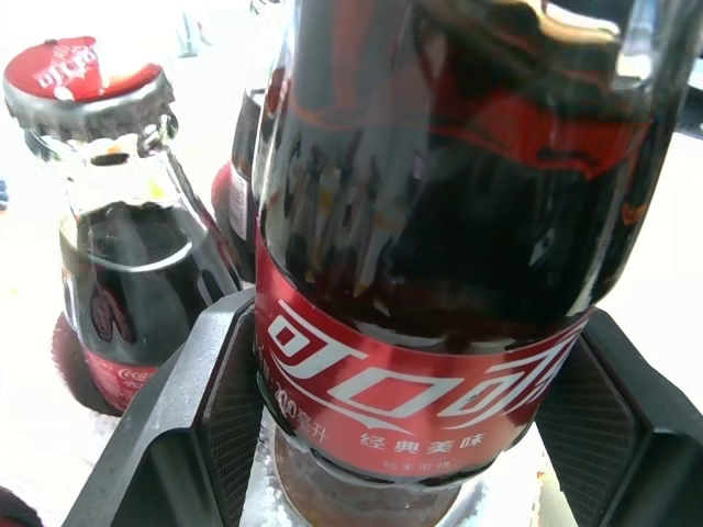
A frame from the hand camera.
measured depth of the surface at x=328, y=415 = 6.4 cm
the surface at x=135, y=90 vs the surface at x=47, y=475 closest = The surface at x=135, y=90
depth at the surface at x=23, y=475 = 11.3 cm
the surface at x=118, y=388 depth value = 12.3 cm
